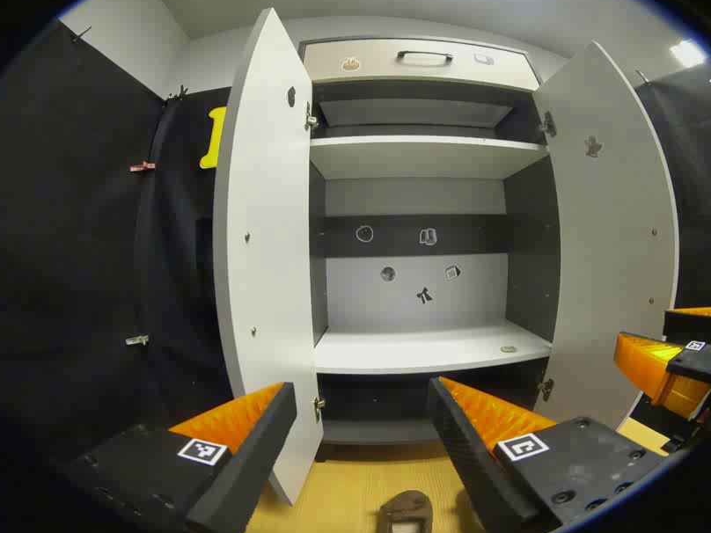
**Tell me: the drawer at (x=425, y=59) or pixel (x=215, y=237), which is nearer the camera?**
Pixel (x=215, y=237)

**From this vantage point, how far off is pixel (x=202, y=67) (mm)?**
Around 940mm

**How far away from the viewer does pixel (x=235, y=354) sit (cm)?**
Around 21.5cm

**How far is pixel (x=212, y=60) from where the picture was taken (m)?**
Around 0.948m

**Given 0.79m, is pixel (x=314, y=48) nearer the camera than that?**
Yes

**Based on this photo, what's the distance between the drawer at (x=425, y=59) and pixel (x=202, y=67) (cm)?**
Around 126.6cm

